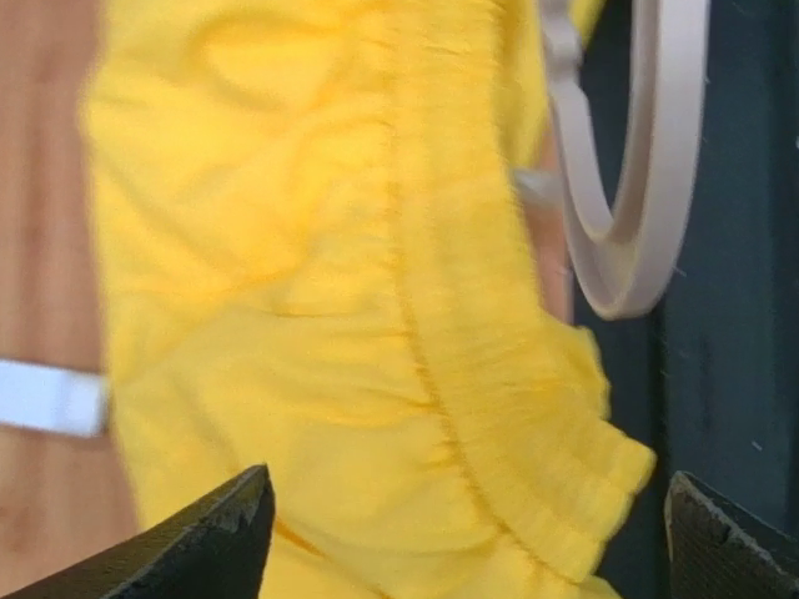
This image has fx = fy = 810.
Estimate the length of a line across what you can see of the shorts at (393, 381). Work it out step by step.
Real span ~ 20.9 cm
Edges: (110, 408), (599, 362)
Span in pixels = sqrt((599 - 110)**2 + (408 - 362)**2) = 491 px
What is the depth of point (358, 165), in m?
0.34
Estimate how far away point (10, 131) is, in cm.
41.0
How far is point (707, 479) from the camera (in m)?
0.34
